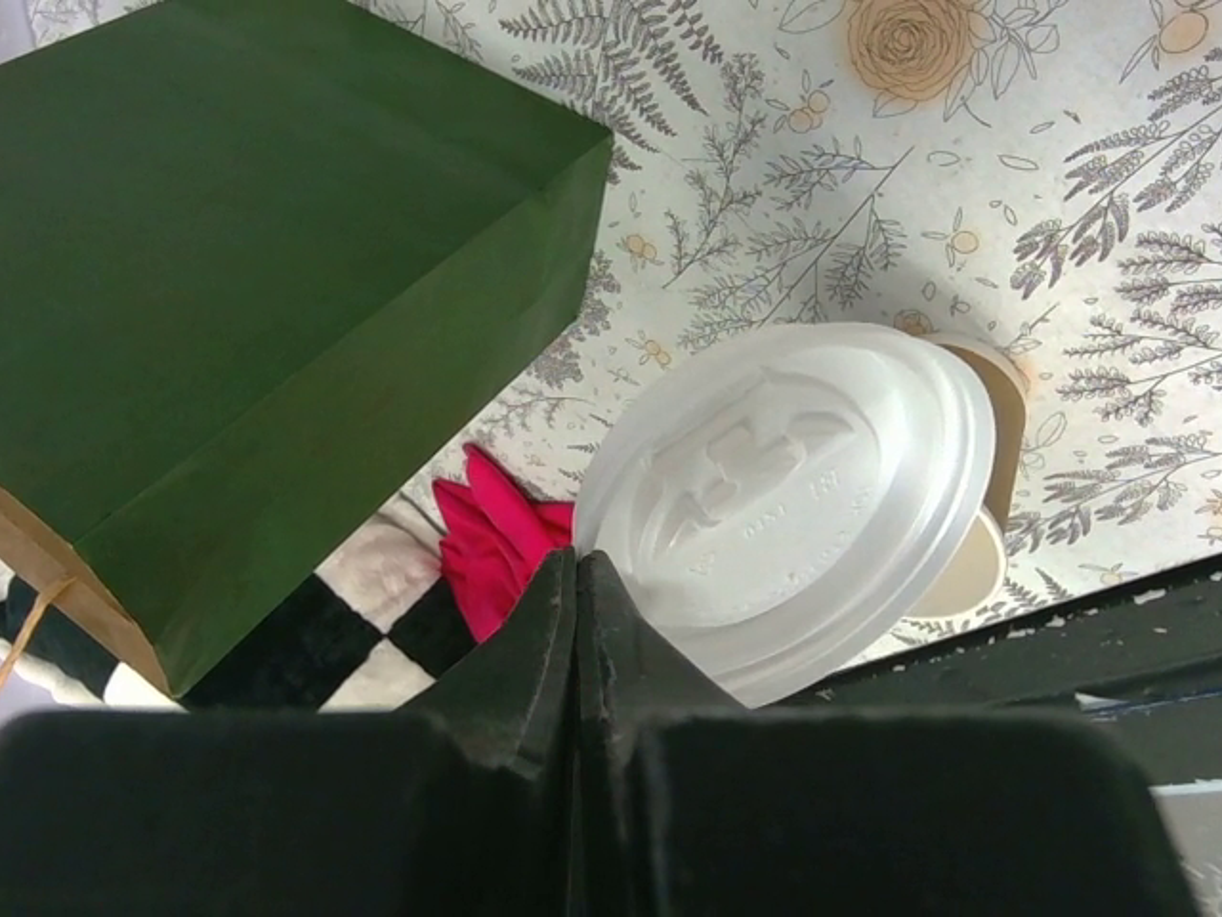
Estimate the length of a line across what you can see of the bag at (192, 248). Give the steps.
True span ≈ 22.5 cm
Edges: (12, 61), (409, 474)
Span in pixels = sqrt((409 - 12)^2 + (474 - 61)^2) = 573 px
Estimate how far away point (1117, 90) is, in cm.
25.1
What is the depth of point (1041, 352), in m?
0.321
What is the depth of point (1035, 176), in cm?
28.1
